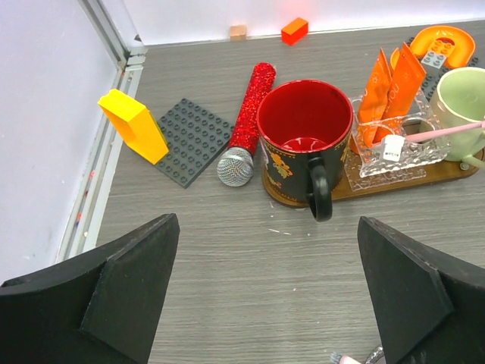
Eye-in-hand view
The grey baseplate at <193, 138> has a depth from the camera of 0.515 m.
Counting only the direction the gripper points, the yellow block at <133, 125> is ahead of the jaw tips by 0.250 m.
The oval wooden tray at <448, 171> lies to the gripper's right.
